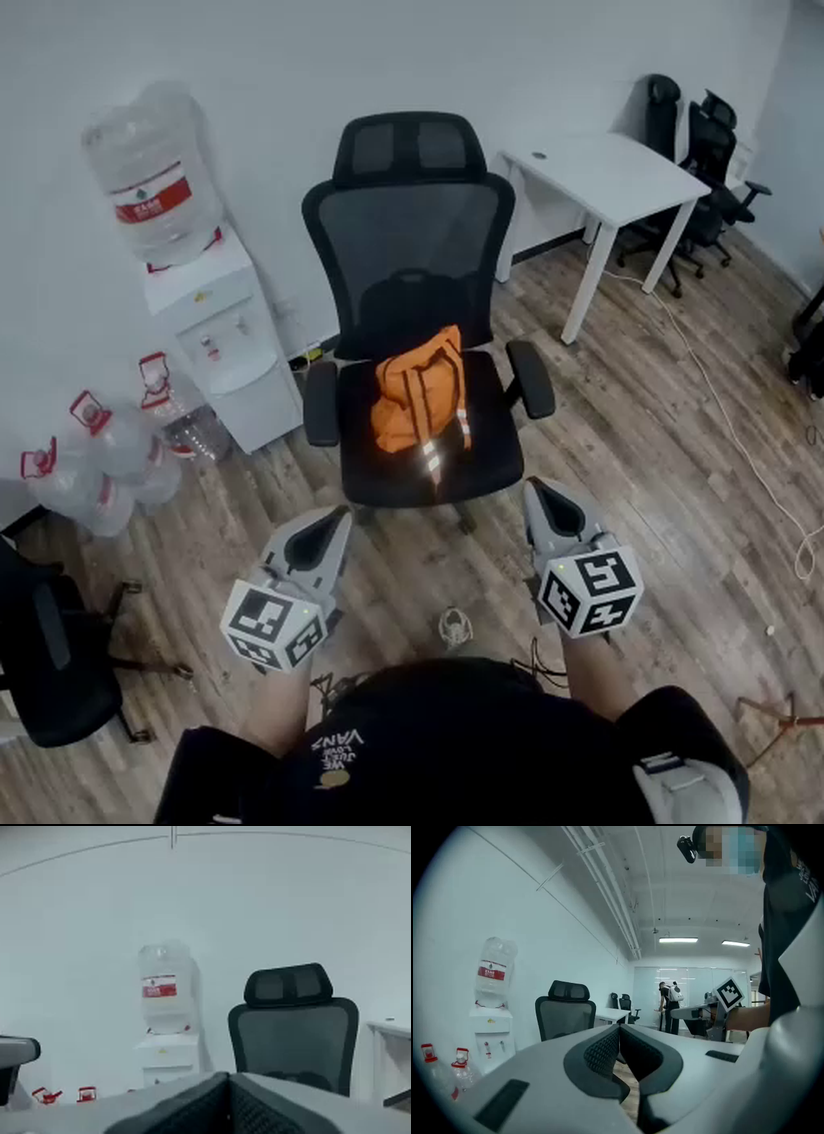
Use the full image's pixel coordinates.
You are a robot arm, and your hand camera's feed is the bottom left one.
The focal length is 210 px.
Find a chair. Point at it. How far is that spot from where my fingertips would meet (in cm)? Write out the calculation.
Where the fingertips would meet: pixel (211, 1067), depth: about 10.7 cm
Chair: pixel (294, 1030), depth: about 80.5 cm
Forward = object depth - fingertip depth = 80.5 - 10.7 = 69.8 cm
Right of the fingertips: about 28.8 cm
Down from the fingertips: about 19.4 cm
Distance = sqrt(forward^2 + right^2 + down^2) = sqrt(69.8^2 + 28.8^2 + 19.4^2) = 78.0 cm
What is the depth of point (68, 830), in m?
1.29
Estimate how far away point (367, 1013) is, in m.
1.32
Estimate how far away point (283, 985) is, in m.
0.89
